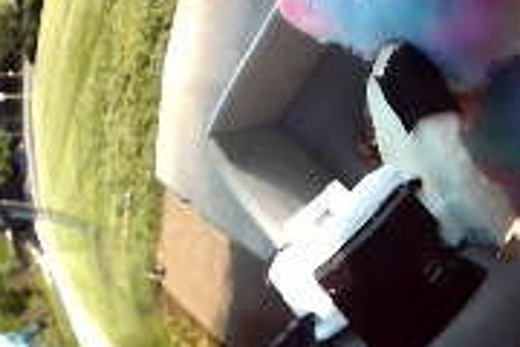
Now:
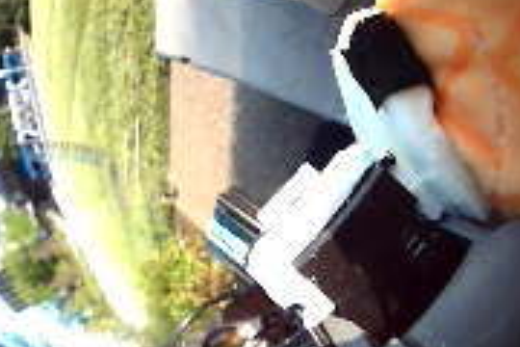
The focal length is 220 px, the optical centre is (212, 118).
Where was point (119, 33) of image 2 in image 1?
[119, 96]
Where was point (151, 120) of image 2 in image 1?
[144, 196]
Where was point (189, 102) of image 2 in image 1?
[187, 191]
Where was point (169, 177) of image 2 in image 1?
[157, 255]
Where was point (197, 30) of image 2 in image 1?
[210, 181]
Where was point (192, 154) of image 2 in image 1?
[185, 241]
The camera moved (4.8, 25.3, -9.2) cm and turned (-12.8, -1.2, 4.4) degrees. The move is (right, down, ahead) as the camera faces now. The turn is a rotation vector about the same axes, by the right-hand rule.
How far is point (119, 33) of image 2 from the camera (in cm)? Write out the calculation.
Same point in image 1: (119, 96)
Lens distortion: too large to triangulate
Depth by eye ≈ 187.0 cm
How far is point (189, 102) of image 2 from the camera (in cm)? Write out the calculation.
Same point in image 1: (187, 191)
Lens distortion: small
With the camera's turn undone = (187, 191) rotated by (12.8, 1.2, -4.4) degrees = (196, 141)
Shift in y = 141 − 102 = 39 px
Pixels from centre = 141 − 118 = 23 px
Depth = (focal length × move down − pixels from centre × move ahead) ÷ shift = (220 × 25.3 − 23 × (-9.2)) ÷ 39 = (5566 − (-211.6)) ÷ 39 = 5777.6 ÷ 39 = 148.1 cm
